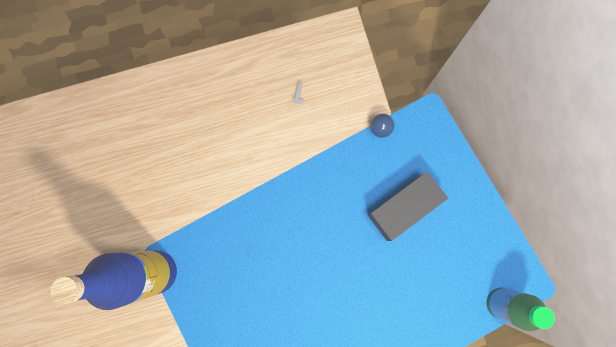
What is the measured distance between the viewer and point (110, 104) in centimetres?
86.9

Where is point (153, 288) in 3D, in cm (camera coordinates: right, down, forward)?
(-23.6, 17.5, 71.8)

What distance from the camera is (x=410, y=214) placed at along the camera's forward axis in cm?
77.1

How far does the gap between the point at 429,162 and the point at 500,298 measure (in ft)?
0.836

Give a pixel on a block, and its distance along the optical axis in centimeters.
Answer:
(408, 206), 77.2 centimeters

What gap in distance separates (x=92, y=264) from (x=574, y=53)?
85.3 centimetres

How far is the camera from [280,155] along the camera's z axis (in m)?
0.849

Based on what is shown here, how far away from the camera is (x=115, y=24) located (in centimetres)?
182.2

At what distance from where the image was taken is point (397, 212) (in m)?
0.771

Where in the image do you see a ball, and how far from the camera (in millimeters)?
(381, 125), 809 millimeters

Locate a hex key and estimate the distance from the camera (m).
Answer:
[298, 93], 0.855 m

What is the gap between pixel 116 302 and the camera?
0.622m

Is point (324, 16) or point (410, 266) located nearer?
point (410, 266)

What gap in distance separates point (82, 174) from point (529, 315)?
774mm

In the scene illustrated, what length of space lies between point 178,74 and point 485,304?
0.686m

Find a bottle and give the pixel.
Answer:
(519, 309)

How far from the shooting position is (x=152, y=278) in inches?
27.69

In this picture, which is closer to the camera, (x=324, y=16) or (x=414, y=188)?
(x=414, y=188)

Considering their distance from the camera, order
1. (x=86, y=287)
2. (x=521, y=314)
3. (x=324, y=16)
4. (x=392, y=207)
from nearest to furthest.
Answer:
(x=86, y=287)
(x=521, y=314)
(x=392, y=207)
(x=324, y=16)

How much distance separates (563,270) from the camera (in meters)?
1.084

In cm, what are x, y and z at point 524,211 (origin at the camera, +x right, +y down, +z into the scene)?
(55.3, 9.8, 119.8)
